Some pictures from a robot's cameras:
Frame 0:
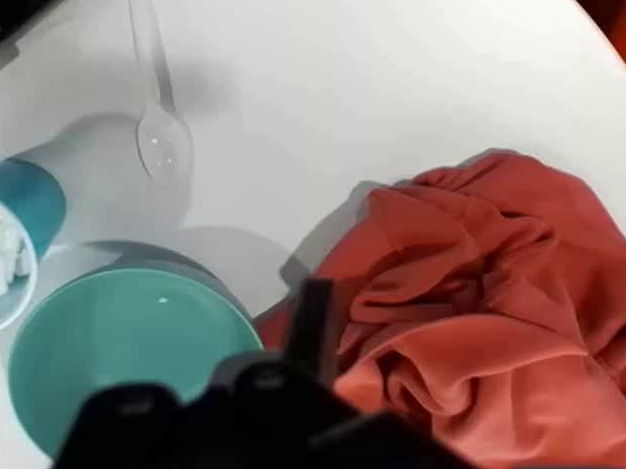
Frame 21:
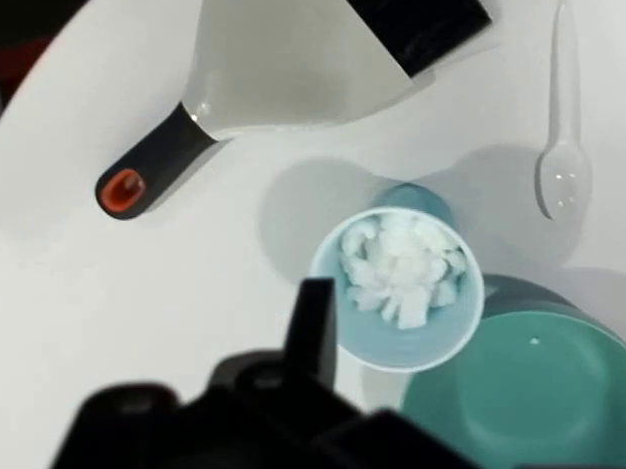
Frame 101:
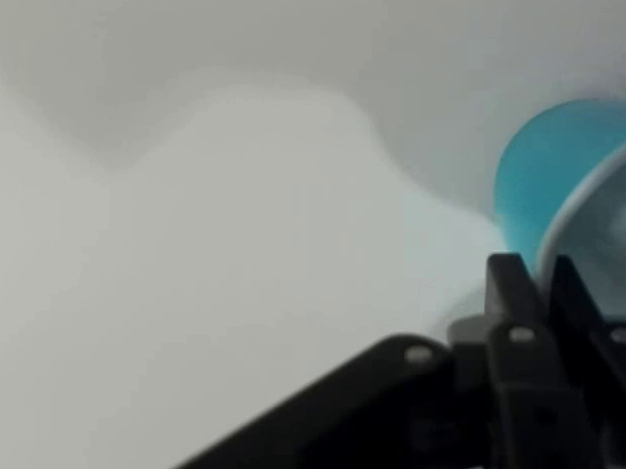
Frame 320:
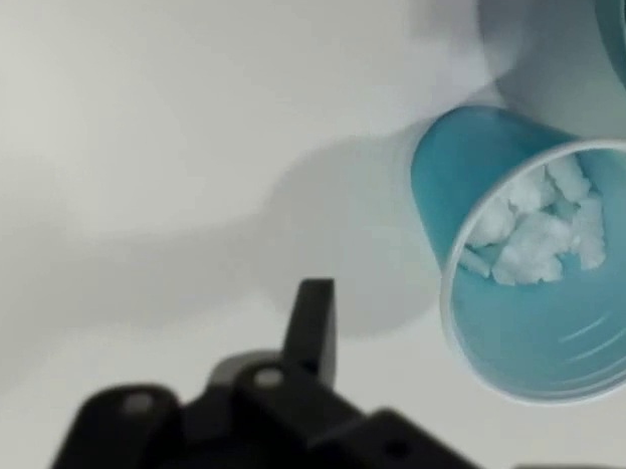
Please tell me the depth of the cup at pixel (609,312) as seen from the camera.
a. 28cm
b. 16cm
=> a
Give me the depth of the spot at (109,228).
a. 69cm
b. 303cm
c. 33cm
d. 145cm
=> c
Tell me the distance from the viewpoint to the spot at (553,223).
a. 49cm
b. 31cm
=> b
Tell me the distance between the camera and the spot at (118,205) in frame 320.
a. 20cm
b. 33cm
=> b
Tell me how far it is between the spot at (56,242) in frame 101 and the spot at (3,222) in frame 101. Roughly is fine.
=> 2cm
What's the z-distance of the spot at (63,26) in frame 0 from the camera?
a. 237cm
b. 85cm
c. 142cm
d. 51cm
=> d
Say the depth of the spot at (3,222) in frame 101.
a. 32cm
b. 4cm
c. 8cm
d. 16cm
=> a
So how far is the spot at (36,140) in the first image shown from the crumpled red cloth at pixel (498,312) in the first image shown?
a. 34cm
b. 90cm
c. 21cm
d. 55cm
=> a
